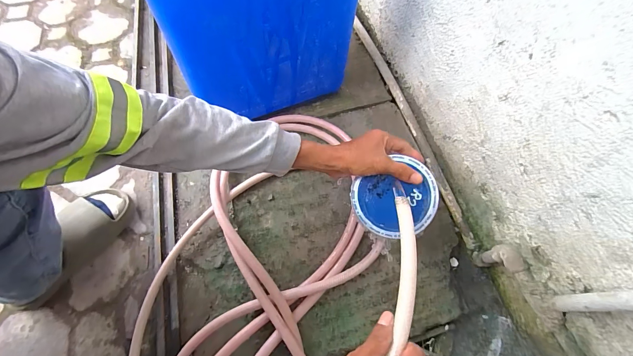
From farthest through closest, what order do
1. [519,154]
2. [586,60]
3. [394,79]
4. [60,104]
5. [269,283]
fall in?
[394,79]
[269,283]
[519,154]
[586,60]
[60,104]

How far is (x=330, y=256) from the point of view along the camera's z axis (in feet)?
1.867

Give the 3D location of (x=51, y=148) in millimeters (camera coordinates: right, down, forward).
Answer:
(-215, -24, 241)

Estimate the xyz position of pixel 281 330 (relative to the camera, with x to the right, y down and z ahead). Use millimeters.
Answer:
(-57, 246, 495)

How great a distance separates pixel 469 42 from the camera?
1.609 ft

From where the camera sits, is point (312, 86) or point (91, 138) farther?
point (312, 86)

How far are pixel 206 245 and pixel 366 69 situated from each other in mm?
546

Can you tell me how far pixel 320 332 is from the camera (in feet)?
1.712

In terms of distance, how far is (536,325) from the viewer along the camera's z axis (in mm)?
514

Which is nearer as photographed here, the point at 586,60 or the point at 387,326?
the point at 387,326

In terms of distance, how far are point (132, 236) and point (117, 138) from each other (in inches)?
15.41

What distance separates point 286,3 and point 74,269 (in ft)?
1.956

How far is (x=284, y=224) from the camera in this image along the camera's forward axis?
593mm

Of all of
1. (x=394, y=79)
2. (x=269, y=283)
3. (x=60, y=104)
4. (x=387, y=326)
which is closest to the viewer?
(x=60, y=104)

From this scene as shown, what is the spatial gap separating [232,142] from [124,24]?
72.8cm

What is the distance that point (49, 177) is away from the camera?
279 mm

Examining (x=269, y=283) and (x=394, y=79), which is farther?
(x=394, y=79)

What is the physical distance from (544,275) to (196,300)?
0.568 metres

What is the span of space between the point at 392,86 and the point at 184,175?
509mm

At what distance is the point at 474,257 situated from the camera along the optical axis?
1.933 feet

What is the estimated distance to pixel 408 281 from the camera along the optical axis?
33.2cm

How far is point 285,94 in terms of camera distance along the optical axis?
604mm

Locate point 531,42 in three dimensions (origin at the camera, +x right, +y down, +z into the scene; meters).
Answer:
(0.269, -0.170, 0.395)
